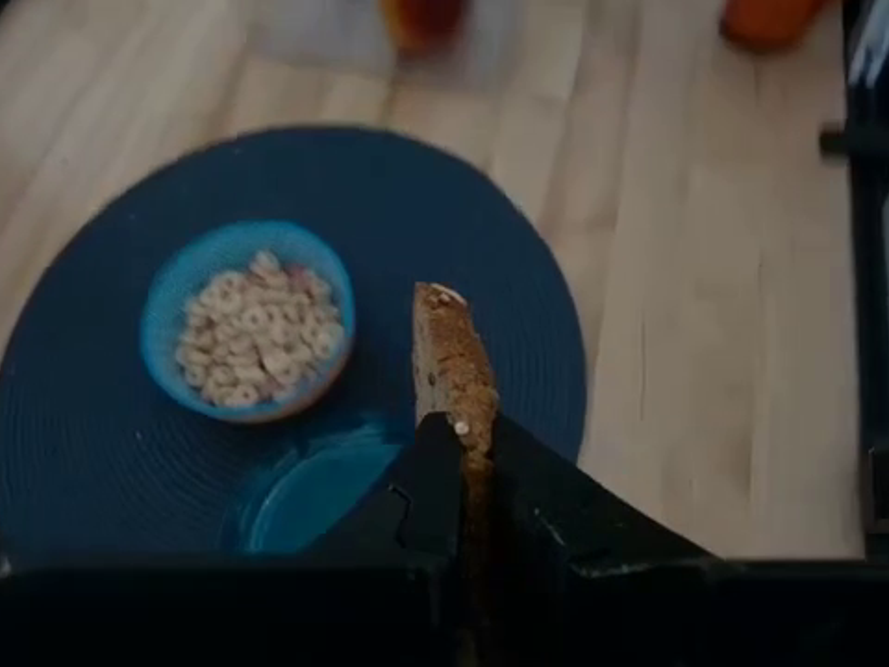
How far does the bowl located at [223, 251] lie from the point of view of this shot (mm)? 366 mm
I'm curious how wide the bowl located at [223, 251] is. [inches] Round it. 5 in
